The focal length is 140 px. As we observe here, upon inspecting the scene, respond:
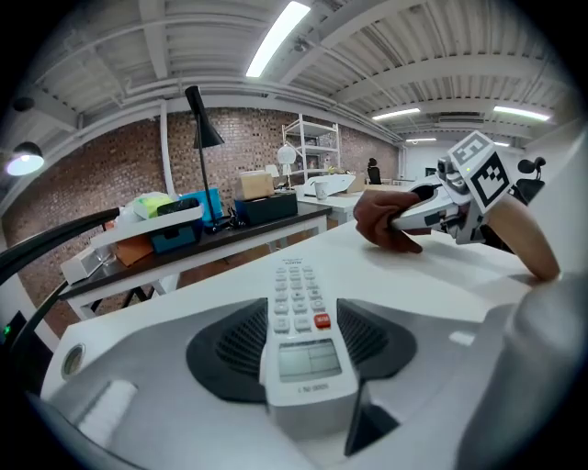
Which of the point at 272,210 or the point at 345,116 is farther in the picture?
the point at 345,116

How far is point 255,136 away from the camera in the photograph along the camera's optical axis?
2211 mm

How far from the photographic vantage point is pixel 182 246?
0.34 m

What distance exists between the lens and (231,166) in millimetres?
2146

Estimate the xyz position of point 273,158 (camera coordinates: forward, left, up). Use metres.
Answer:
(2.519, 0.480, 1.448)

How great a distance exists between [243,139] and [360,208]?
106.74 inches

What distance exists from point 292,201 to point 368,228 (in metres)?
0.36

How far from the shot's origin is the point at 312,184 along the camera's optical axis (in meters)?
1.10

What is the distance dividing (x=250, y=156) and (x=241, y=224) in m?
2.37

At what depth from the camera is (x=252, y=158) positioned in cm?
230.7

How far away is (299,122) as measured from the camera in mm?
1940

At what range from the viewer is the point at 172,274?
1.074 feet

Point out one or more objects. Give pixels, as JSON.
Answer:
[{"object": "remote control", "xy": [299, 335]}]

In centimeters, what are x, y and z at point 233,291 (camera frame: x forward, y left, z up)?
(17.2, 8.7, -8.1)

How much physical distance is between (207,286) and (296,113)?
346.9 cm

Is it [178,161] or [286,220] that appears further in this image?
[178,161]

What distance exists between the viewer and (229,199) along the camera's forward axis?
7.492ft

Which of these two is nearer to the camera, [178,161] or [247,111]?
[178,161]
